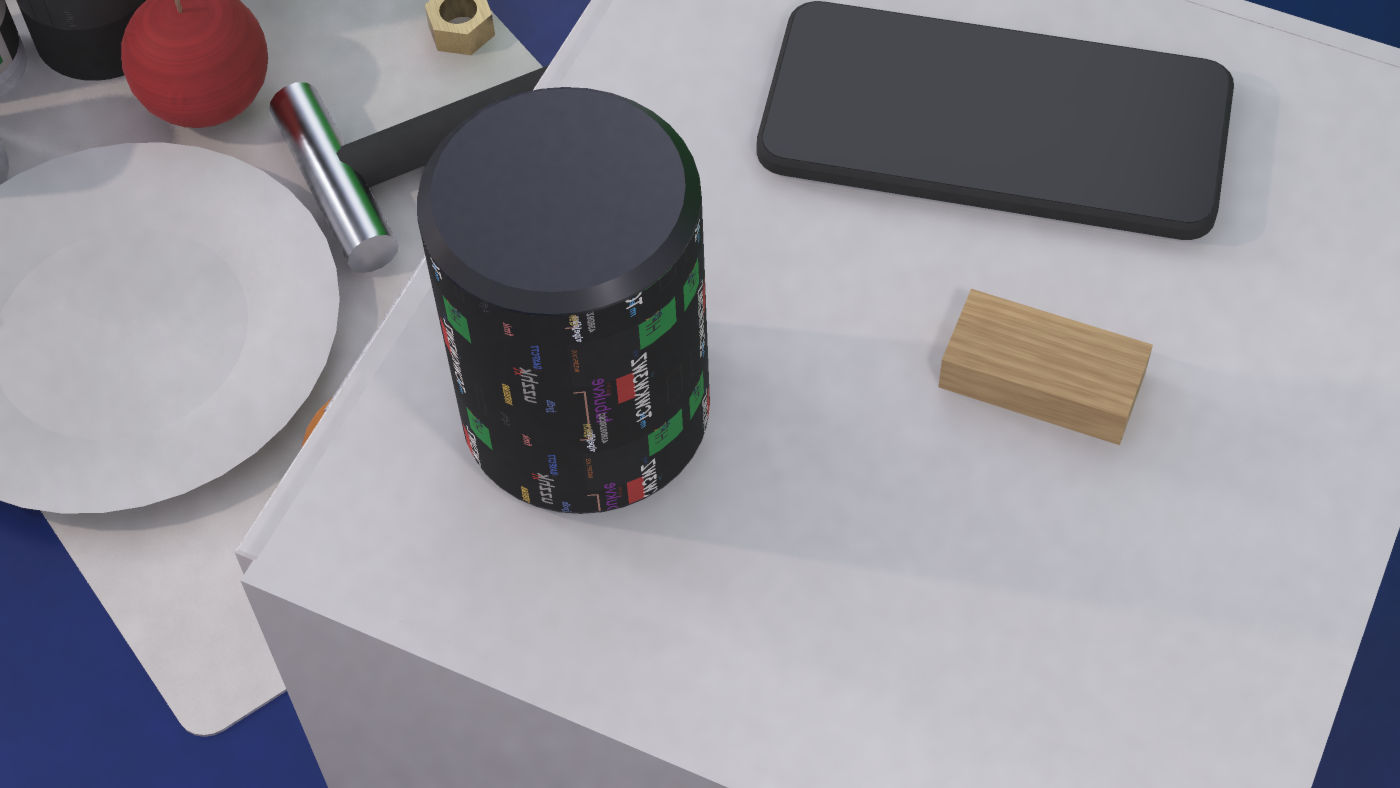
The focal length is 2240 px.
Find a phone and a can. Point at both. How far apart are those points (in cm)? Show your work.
Phone: at (999, 119), depth ~ 71.8 cm
Can: at (571, 295), depth ~ 56.2 cm
Offset across the image ~ 14.3 cm
Depth offset = 71.8 - 56.2 = 15.6 cm
Straight-line distance = sqrt(offset across the image**2 + depth offset**2) = sqrt(14.3**2 + 15.6**2) = 21.2 cm
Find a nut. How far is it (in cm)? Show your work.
Position in the image: (461, 33)
Edge pixels: (429, 27), (493, 27)
Apparent size = 493 - 429 = 64 px
Physical size ~ 3.4 cm
Depth = focal length * physical size / apparent size = 2240 * 3.4 / 64 = 119.0 cm
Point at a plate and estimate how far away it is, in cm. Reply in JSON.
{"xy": [151, 323], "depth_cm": 110.2}
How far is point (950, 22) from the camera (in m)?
0.740
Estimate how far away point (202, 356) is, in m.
1.090
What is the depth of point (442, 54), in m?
1.195
